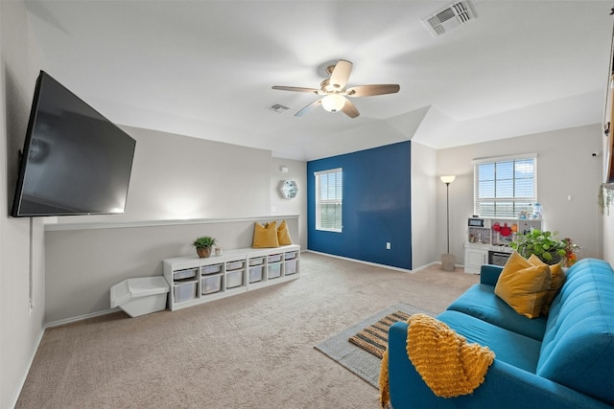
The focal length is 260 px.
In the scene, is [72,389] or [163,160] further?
[163,160]

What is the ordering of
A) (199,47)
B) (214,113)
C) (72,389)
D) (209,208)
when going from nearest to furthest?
(72,389), (199,47), (214,113), (209,208)

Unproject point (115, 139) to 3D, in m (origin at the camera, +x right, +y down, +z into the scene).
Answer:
(-1.77, -0.60, 2.40)

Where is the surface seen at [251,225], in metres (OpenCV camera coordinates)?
(-0.91, 0.35, 4.32)

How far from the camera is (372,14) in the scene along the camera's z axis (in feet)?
6.47

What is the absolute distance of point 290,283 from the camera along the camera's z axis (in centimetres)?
418

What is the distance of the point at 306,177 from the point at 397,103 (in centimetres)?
358

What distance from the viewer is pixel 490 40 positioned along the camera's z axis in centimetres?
227

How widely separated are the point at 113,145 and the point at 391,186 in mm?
4318

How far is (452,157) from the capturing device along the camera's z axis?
17.1 ft

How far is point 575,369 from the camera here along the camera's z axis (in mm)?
928

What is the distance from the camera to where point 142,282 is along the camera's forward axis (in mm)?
3129

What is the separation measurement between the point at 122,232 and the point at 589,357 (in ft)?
12.9

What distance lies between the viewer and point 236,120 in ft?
14.3

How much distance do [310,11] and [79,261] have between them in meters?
3.40

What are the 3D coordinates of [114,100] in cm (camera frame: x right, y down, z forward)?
(-256, -139, 347)

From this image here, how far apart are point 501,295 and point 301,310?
77.6 inches

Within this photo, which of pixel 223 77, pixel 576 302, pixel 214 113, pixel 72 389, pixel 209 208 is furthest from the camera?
pixel 209 208

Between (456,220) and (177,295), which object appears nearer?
(177,295)

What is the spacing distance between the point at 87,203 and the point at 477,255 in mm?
5482

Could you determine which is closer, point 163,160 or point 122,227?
point 122,227

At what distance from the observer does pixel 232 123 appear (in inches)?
177

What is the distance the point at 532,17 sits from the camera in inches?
78.6
